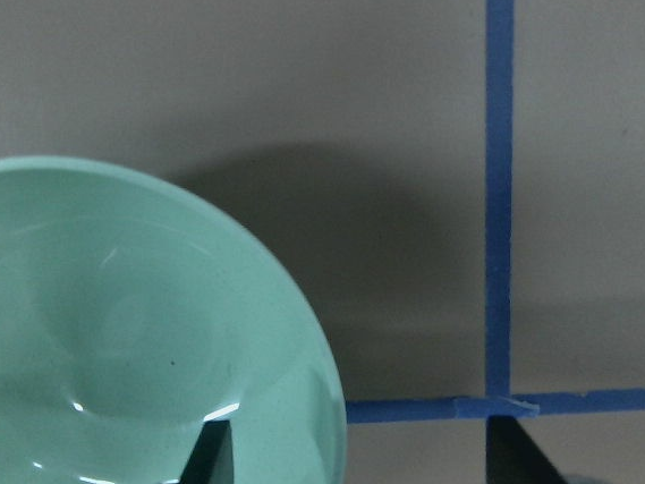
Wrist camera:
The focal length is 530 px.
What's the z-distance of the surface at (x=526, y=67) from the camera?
19.0cm.
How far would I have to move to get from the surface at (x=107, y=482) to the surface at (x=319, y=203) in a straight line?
13.4cm.
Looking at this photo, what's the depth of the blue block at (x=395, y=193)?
No blue block in view, so I can't say.
